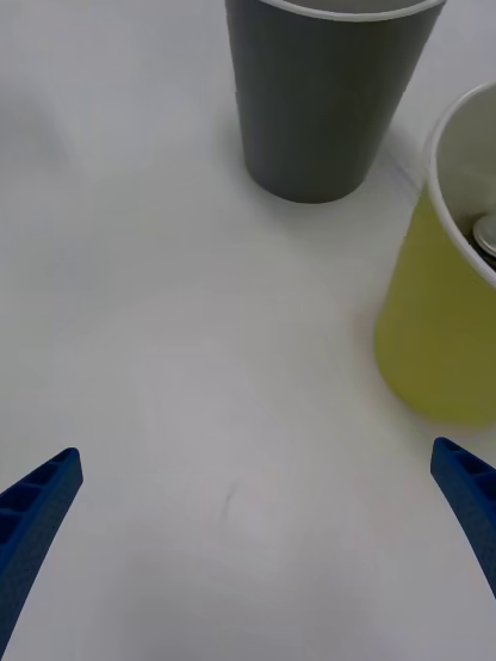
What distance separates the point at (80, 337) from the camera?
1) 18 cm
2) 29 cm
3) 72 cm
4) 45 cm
4
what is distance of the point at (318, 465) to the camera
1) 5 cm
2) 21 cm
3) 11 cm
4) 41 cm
4
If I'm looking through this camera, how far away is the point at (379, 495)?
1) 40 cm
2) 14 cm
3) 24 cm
1
